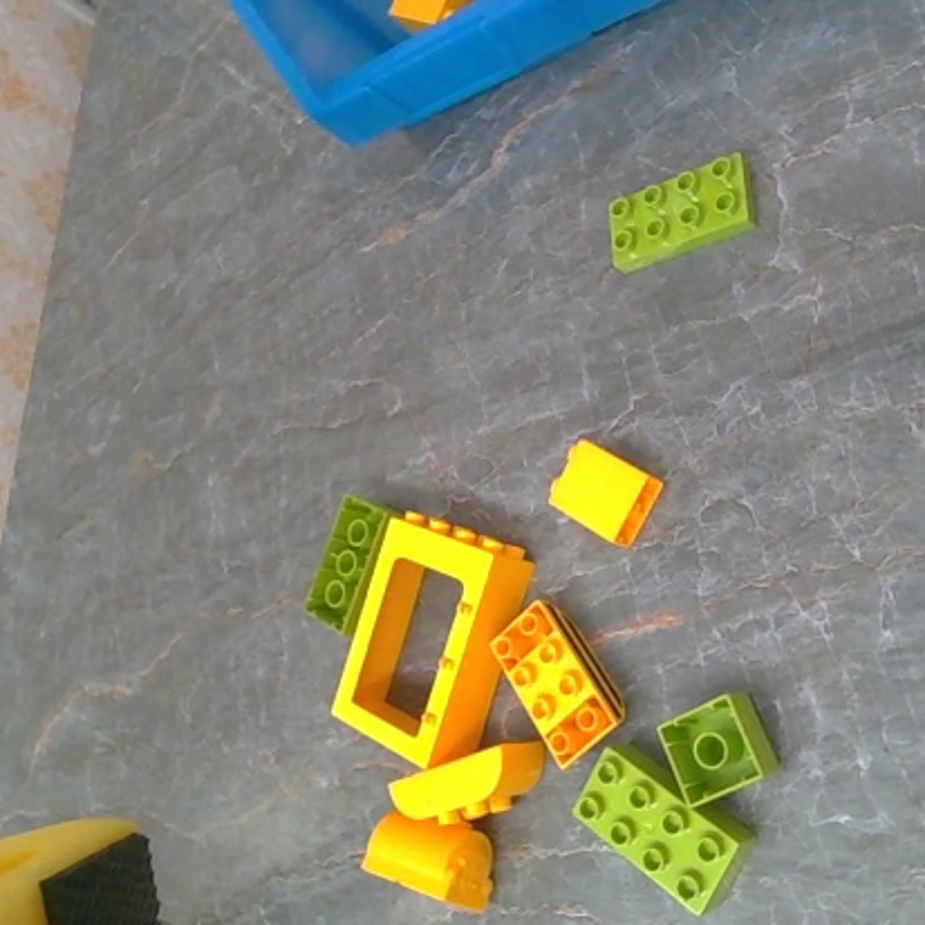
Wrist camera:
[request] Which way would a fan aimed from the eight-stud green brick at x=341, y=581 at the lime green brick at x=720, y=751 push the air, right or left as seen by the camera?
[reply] Right
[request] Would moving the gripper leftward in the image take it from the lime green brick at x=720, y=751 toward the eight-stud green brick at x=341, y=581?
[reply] Yes
